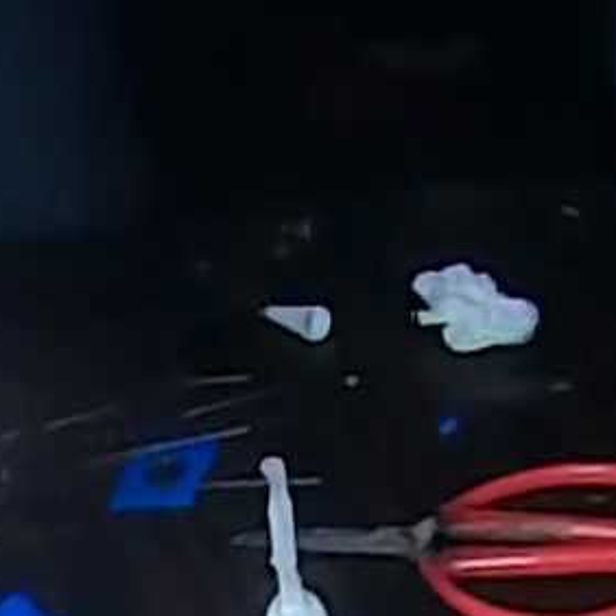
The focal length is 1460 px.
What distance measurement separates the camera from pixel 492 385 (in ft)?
1.922

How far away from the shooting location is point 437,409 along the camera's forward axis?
57.3 centimetres

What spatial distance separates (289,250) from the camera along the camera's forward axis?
0.670 metres

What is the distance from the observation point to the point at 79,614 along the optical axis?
1.604 ft

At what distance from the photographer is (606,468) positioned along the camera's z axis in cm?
49.6

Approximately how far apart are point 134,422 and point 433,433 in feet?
0.394

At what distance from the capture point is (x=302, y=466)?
53.1cm

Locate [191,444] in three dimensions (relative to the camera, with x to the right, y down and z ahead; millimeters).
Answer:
(-44, 52, 559)

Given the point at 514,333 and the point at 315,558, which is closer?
the point at 315,558

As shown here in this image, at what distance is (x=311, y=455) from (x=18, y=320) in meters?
0.244

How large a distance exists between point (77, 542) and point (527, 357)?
0.626 feet

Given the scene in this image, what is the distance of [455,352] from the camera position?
59.4 centimetres

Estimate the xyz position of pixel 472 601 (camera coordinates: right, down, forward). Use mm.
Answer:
(52, 94, 461)

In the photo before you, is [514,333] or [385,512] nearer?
[385,512]

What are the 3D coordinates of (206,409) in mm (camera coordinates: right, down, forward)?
(-39, 40, 579)

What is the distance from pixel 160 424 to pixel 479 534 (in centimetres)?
15.0

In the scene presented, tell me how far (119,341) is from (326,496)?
181 millimetres

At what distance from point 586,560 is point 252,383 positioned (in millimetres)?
178

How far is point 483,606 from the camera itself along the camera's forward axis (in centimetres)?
45.7

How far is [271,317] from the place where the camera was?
645 millimetres
